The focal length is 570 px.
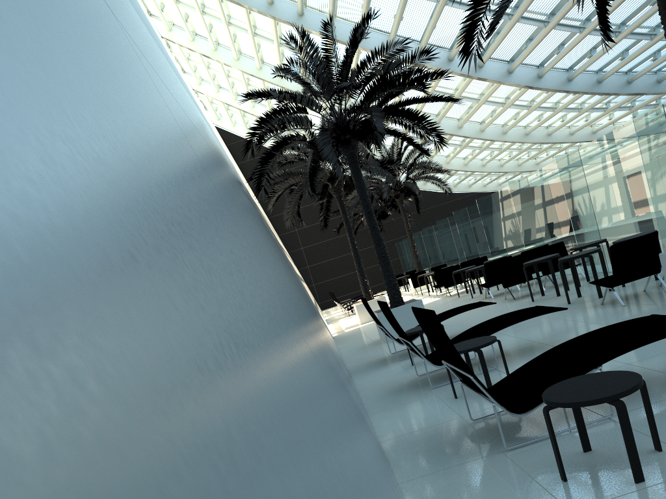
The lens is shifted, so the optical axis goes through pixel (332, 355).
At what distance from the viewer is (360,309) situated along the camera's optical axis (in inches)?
709

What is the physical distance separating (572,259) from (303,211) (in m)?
28.6

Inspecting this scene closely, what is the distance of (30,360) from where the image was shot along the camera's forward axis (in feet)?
1.17

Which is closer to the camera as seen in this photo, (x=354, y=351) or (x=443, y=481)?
(x=443, y=481)

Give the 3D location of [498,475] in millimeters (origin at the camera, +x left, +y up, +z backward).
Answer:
(-1106, -805, -3788)

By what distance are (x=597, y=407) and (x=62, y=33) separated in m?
4.37

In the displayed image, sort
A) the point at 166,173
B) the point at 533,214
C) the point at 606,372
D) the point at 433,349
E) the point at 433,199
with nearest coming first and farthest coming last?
the point at 166,173, the point at 606,372, the point at 433,349, the point at 533,214, the point at 433,199

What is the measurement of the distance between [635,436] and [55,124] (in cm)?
390

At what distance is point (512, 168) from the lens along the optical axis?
1180 inches

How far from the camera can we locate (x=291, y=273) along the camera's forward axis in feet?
33.4

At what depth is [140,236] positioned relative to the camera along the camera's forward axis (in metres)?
0.82

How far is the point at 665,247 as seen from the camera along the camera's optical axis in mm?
9130

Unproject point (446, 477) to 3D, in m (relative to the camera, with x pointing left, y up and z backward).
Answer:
(-0.81, -0.87, -4.03)

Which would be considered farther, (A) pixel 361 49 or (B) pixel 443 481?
(A) pixel 361 49

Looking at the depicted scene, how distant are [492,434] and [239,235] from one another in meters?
2.81

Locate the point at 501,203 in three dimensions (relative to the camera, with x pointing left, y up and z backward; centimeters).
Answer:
(-498, 450, -1679)

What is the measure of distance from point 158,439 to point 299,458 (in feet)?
1.90

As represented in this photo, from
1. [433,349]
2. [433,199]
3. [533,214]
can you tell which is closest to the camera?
[433,349]

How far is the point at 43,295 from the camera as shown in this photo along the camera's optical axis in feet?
1.38

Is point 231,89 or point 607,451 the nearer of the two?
point 607,451

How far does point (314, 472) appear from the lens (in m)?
1.11

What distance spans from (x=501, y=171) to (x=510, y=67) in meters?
13.0

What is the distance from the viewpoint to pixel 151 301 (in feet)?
2.25
